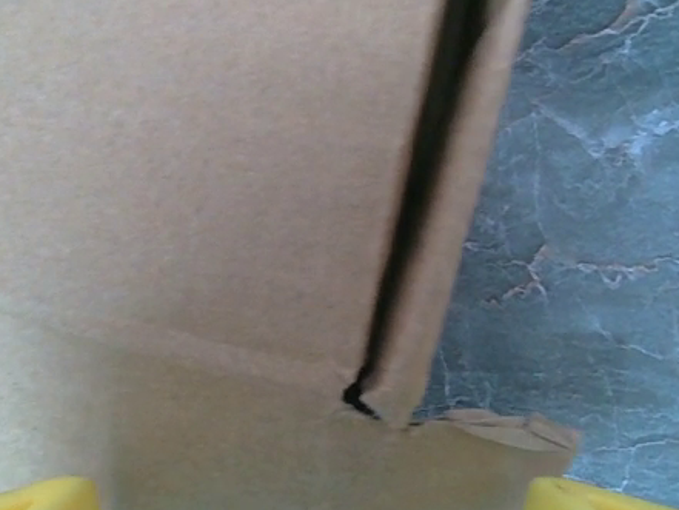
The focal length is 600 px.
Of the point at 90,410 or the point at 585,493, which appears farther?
the point at 90,410

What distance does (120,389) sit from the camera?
0.10 m

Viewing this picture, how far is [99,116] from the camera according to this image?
10.1cm

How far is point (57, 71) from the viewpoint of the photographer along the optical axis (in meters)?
0.10

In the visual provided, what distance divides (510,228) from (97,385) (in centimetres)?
8.6

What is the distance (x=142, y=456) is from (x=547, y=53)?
4.30 inches

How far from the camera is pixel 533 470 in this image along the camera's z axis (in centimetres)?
11.7

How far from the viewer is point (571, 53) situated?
0.12 m

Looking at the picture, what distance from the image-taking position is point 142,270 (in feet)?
0.33

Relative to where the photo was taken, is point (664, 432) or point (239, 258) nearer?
point (239, 258)

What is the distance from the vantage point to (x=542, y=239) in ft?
0.41

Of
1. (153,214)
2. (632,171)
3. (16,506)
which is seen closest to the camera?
(16,506)

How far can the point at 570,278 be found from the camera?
0.12 metres

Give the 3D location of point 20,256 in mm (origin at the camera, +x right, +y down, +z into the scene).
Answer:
(-57, 0, 105)

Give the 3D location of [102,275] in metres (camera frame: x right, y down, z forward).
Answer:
(-0.041, 0.003, 0.101)

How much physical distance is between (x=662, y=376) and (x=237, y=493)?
85 millimetres

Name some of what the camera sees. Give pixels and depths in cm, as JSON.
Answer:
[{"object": "paper box", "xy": [117, 130], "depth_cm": 10.0}]
